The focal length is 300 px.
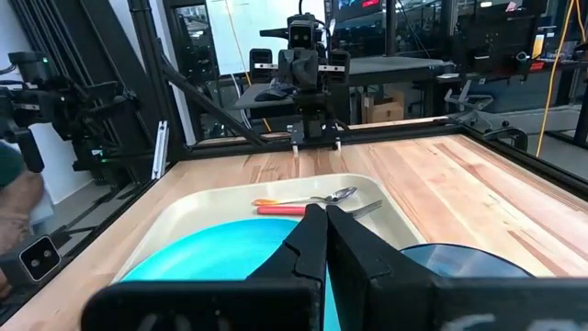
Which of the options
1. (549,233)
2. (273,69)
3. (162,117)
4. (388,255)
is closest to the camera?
(388,255)

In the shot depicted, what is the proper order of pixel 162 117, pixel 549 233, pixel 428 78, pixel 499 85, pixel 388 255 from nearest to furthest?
pixel 388 255, pixel 549 233, pixel 162 117, pixel 428 78, pixel 499 85

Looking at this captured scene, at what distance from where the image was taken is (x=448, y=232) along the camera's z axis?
38.3 cm

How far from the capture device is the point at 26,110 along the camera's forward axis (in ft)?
2.124

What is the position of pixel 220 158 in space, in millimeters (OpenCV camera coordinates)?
(-201, -17, 756)

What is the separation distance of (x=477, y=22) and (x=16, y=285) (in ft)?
8.530

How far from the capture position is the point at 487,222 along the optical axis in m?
0.393

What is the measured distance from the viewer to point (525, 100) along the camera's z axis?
131.53 inches

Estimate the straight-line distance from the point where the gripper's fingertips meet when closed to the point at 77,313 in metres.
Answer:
0.353

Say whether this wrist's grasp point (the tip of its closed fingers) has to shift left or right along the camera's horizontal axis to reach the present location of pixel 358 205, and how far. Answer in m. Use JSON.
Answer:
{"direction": "right", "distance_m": 0.082}

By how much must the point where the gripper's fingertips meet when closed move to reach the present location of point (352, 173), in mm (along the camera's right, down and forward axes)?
(92, -3, 481)

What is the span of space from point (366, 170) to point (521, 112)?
145.89 inches

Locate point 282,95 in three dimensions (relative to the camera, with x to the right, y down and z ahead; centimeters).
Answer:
(-6.5, -25.8, 109.4)

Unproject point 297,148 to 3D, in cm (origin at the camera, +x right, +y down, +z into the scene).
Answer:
(-0.8, -4.2, 75.0)

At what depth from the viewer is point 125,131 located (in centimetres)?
283.7

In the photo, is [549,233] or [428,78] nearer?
[549,233]

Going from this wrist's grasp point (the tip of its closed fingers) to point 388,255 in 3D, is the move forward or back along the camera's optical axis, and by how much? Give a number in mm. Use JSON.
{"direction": "back", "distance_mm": 42}

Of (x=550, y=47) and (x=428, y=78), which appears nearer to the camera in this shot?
(x=428, y=78)

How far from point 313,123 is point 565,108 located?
3.779 m

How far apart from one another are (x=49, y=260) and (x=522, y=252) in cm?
57.2

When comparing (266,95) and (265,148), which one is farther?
(266,95)

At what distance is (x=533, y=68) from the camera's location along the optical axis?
6.953 ft

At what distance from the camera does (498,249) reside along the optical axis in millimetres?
342

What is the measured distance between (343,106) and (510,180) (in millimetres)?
701

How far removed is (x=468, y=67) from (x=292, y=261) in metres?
2.560

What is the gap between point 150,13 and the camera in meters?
0.661

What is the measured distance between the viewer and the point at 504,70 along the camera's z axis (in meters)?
2.135
